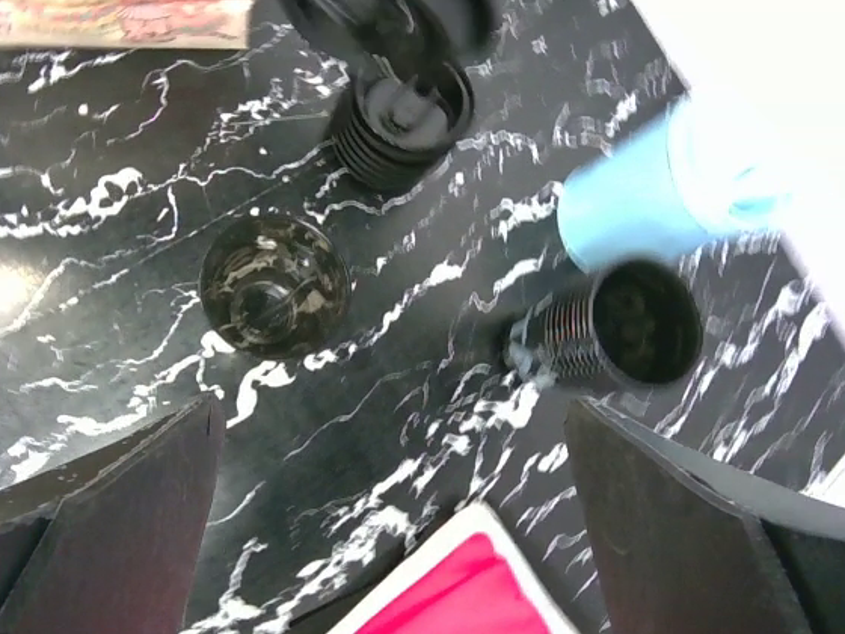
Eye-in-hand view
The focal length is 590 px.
Which of the two gets the smaller horizontal pixel coordinate, the black ribbed coffee cup at (620, 329) or the black coffee lid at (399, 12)?

the black coffee lid

Between the black ribbed coffee cup at (620, 329) and the black coffee lid, which has the larger pixel column number, counting from the image's left edge: the black ribbed coffee cup at (620, 329) or the black coffee lid?

the black ribbed coffee cup

If someone viewed this photo upside down, would the black ribbed coffee cup at (620, 329) look lower than the black coffee lid to them?

no

Scanning the photo from top to bottom, do you reach the black coffee lid after the black ribbed coffee cup at (620, 329)?

no

When rendering a z-buffer whose values increase with distance from the camera, which has the larger value, the light blue cup at (693, 181) or the black coffee lid?

the light blue cup

